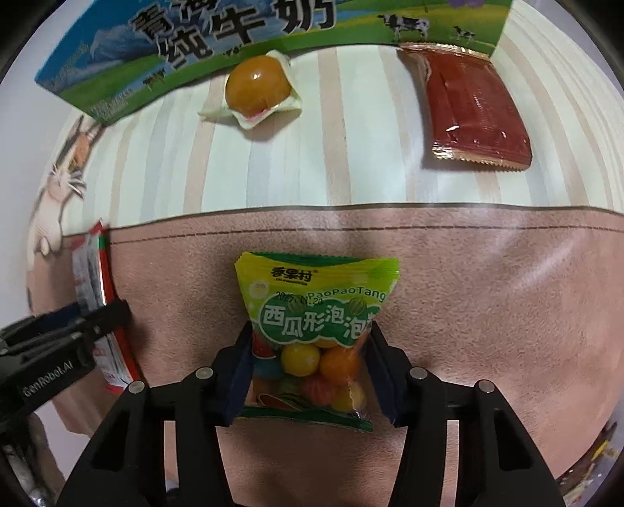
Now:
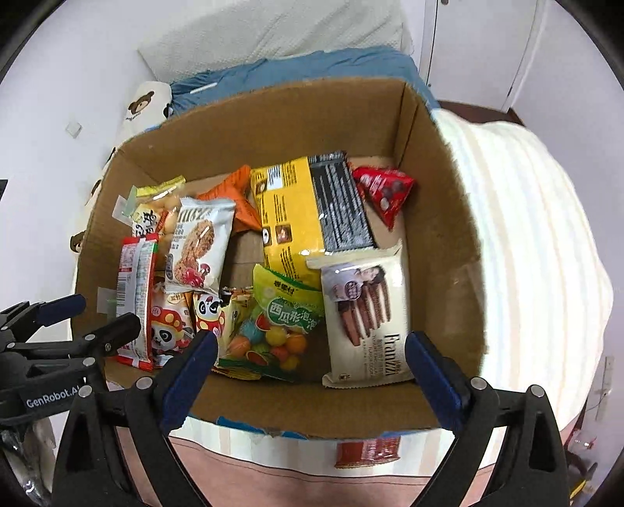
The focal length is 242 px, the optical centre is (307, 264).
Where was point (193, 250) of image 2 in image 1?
out of view
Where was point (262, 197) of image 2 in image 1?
out of view
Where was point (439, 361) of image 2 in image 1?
on the gripper
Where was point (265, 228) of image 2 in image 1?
out of view
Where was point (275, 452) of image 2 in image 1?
[327, 166]
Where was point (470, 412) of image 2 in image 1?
on the gripper
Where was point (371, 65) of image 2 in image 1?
out of view
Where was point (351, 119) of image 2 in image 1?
out of view
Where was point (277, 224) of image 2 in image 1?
out of view
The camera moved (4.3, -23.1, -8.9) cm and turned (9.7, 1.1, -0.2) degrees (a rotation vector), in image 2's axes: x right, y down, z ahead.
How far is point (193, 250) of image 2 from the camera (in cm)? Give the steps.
Same point in image 1: out of view, so can't triangulate
Estimated depth: about 20.3 cm
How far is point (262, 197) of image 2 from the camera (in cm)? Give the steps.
Same point in image 1: out of view, so can't triangulate
Estimated depth: about 22.0 cm
